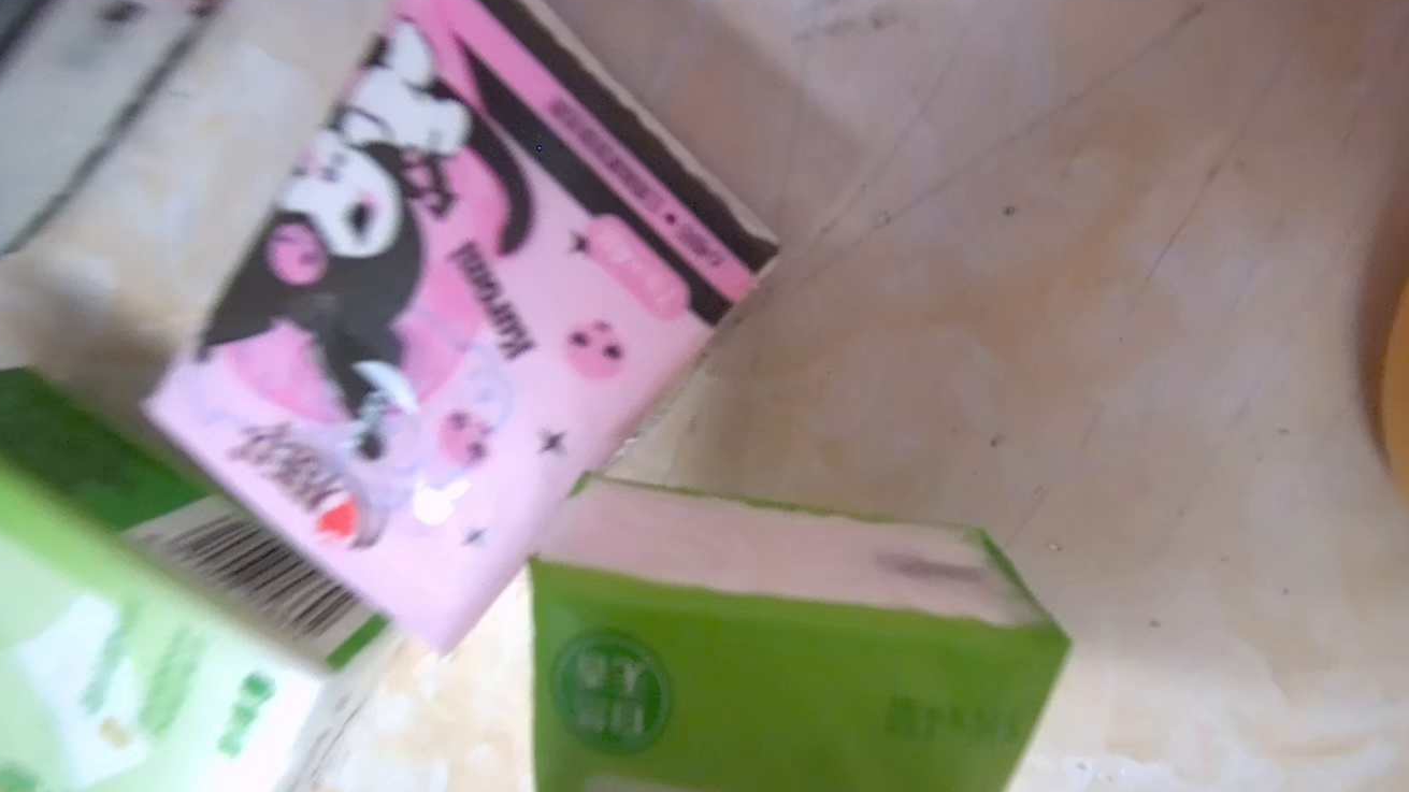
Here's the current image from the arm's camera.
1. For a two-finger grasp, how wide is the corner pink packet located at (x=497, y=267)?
0.049m
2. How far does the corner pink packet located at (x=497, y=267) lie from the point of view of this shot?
0.086m
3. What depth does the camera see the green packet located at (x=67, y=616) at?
0.099m
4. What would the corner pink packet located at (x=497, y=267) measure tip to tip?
0.069m
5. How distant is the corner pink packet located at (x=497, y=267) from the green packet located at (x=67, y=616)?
0.076m
